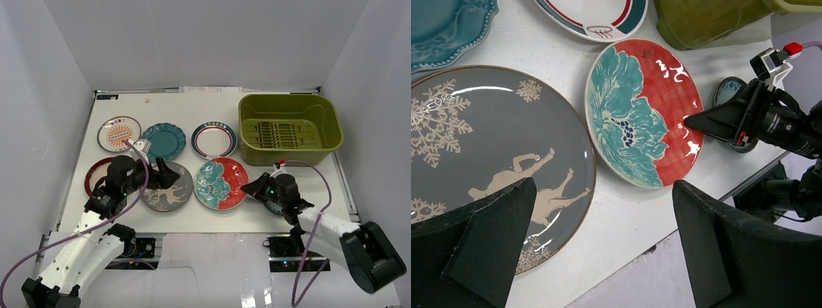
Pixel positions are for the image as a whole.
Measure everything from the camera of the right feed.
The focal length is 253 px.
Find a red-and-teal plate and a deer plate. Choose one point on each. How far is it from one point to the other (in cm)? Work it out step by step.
Red-and-teal plate: at (642, 112), depth: about 37.1 cm
Deer plate: at (489, 161), depth: about 26.3 cm
Gap across the image: about 18.7 cm
Depth gap = 37.1 - 26.3 = 10.8 cm
Straight-line distance = sqrt(gap across the image^2 + depth gap^2) = sqrt(18.7^2 + 10.8^2) = 21.6 cm
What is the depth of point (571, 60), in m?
0.33
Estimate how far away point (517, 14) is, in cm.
29.6
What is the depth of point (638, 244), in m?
0.36
